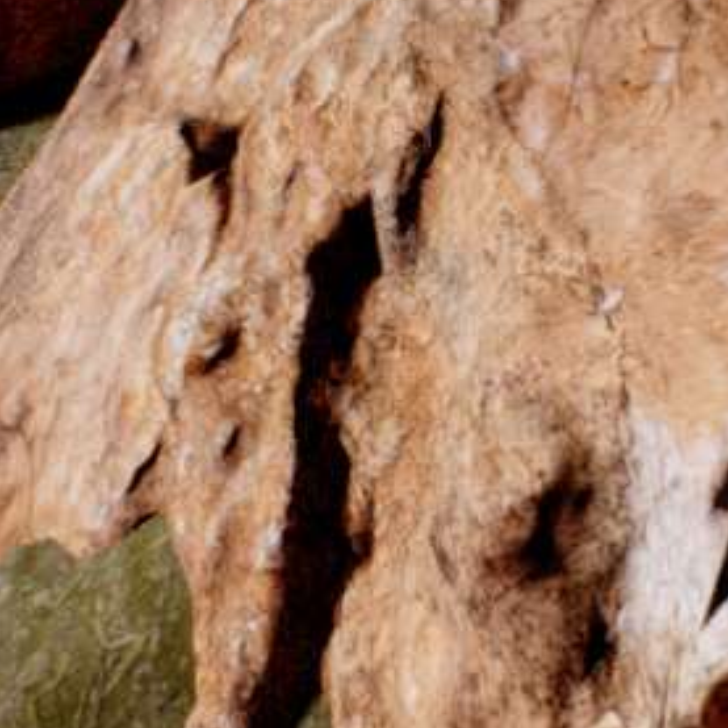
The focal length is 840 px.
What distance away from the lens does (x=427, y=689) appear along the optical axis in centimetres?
1557

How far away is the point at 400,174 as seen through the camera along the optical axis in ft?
62.0

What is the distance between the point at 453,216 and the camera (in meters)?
17.9

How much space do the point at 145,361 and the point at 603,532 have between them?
15506 millimetres

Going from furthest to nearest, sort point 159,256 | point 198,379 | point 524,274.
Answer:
point 159,256
point 198,379
point 524,274

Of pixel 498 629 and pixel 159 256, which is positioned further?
pixel 159 256

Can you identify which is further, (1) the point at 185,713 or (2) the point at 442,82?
(1) the point at 185,713

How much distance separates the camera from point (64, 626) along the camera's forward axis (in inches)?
898

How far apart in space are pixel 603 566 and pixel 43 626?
15.7 meters

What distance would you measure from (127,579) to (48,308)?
35.6 ft

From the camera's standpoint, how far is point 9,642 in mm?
23601

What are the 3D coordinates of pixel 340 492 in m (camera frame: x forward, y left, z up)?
(19.02, 0.34, -2.74)

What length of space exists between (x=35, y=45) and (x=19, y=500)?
28826 millimetres

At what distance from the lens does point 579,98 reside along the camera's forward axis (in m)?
16.7

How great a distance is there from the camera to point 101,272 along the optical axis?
28.2 meters

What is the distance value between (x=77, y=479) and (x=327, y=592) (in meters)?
9.17

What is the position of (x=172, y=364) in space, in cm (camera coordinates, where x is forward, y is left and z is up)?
(2297, 460, 8)

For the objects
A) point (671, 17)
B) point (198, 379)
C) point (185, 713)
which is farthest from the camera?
point (198, 379)

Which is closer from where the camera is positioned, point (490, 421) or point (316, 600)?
point (490, 421)

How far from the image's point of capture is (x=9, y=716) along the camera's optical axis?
22.2 meters

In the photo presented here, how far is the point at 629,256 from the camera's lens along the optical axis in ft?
43.3

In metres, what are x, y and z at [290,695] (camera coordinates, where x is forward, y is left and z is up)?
(18.92, 1.31, -6.85)

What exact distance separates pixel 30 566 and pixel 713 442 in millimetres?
19415
